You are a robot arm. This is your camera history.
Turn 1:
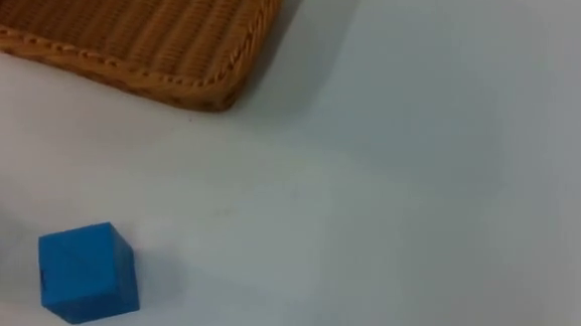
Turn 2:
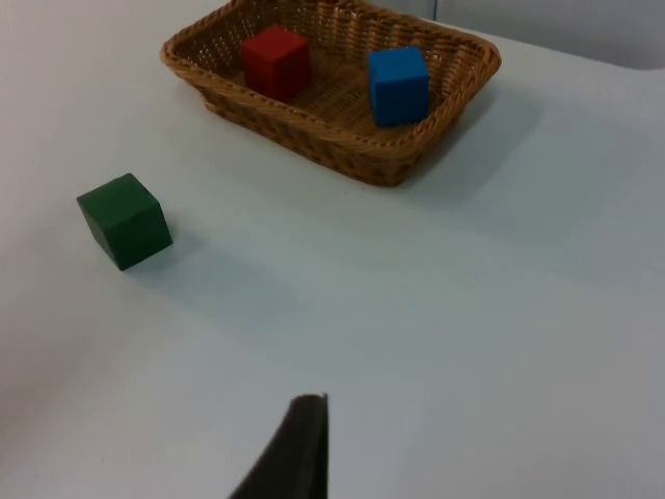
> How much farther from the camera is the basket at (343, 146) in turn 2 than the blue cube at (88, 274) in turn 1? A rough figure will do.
0.13 meters.
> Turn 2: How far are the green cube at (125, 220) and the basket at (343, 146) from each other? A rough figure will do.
Approximately 0.18 meters.
